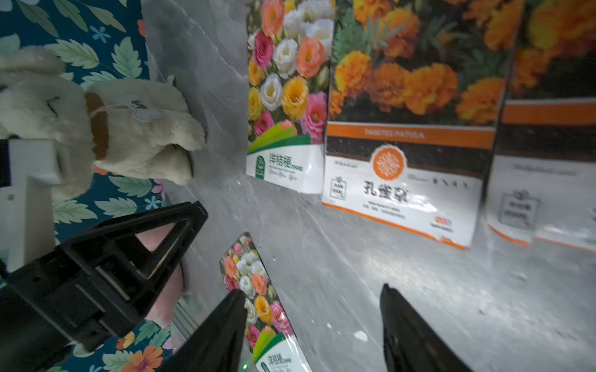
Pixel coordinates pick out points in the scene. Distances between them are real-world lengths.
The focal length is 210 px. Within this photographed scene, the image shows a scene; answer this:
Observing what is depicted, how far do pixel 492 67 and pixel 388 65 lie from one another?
0.187 ft

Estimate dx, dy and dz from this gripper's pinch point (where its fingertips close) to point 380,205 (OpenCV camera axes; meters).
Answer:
(0.055, -0.034, 0.070)

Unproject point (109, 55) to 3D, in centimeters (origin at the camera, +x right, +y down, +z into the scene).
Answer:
(-39.9, -24.4, 42.8)

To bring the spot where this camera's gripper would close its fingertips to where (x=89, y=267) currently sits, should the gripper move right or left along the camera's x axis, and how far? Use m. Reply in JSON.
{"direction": "left", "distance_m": 0.134}

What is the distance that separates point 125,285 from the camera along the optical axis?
14.0cm

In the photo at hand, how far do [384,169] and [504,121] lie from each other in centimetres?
6.9

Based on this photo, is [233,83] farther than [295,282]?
Yes

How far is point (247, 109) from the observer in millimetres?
249

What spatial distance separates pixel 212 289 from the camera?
14.97 inches

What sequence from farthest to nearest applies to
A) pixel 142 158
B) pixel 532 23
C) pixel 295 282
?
pixel 142 158 > pixel 295 282 > pixel 532 23

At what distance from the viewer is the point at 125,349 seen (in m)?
0.511

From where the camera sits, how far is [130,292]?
0.459 ft

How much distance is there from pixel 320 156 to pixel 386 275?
4.24 inches

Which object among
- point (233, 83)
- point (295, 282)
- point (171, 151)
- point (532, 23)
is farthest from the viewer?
point (171, 151)

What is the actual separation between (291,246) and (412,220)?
130 mm

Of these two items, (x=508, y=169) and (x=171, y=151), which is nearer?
(x=508, y=169)

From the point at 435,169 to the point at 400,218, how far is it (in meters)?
0.040

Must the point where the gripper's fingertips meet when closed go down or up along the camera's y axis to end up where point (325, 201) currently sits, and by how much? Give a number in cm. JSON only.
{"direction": "up", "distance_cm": 3.5}

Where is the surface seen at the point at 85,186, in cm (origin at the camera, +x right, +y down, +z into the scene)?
(-25.6, 0.4, 24.5)

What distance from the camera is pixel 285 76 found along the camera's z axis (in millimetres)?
204

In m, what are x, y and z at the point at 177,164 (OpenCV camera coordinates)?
(-0.208, -0.028, 0.345)

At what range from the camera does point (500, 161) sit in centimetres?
11.7

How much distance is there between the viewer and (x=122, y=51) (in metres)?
0.441

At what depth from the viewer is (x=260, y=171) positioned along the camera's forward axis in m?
0.243

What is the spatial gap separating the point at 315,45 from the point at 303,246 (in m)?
0.178

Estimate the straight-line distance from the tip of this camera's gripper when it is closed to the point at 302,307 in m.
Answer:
0.161

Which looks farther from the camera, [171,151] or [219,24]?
[171,151]
